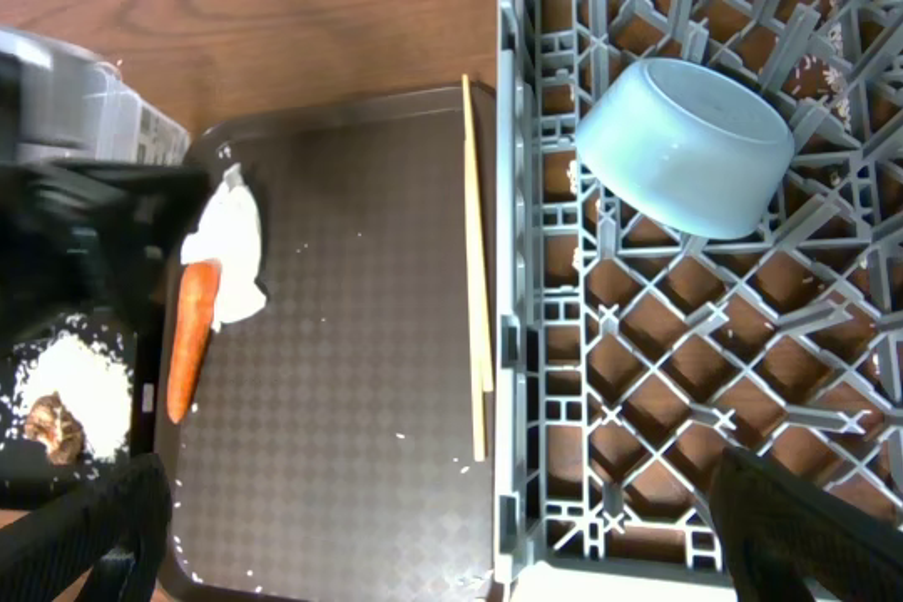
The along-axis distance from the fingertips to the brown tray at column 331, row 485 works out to 0.24 m.
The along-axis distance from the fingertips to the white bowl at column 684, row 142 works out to 0.20 m.
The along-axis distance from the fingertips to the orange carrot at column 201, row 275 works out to 0.35 m.
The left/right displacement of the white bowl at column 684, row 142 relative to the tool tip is 0.12 m to the right.
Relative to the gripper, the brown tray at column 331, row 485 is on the left.
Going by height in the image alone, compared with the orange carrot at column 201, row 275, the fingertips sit lower.
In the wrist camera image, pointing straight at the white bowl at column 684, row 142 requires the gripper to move up.
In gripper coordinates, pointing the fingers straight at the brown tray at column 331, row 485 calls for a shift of 0.08 m to the left and 0.23 m down.
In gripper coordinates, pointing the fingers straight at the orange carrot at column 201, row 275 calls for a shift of 0.20 m to the left and 0.10 m down.
